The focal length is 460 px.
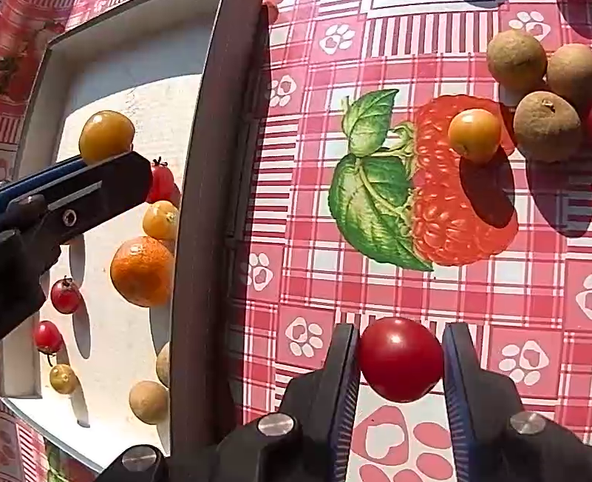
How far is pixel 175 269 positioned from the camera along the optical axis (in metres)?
0.207

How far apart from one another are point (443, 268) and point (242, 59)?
15.6cm

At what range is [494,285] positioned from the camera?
169 mm

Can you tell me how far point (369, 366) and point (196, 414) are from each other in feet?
0.448

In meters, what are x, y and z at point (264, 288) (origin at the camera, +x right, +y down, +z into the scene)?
(-0.015, 0.023, 0.222)

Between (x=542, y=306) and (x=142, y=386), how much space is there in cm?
20.2

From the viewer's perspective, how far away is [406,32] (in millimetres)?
202

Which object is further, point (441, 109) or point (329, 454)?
point (441, 109)

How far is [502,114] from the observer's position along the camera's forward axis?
17.6cm

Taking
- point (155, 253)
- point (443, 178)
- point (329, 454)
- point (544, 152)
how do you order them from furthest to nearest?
1. point (155, 253)
2. point (443, 178)
3. point (544, 152)
4. point (329, 454)

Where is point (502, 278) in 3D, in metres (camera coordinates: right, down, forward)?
(0.082, 0.015, 0.168)

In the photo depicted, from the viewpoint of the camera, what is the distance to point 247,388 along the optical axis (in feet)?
0.726

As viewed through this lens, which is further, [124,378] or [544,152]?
[124,378]

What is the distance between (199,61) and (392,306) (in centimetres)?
18.6

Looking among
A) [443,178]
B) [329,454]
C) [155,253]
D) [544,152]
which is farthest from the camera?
[155,253]

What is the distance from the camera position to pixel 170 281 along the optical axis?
0.229 m

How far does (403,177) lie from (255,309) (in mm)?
96

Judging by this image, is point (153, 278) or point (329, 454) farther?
point (153, 278)

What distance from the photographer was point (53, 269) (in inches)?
12.48

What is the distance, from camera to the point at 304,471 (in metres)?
0.073

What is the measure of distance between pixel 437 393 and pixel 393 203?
3.31 inches

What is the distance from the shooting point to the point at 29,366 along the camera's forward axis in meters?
0.323

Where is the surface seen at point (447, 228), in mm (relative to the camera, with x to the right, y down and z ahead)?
(63, -5, 182)
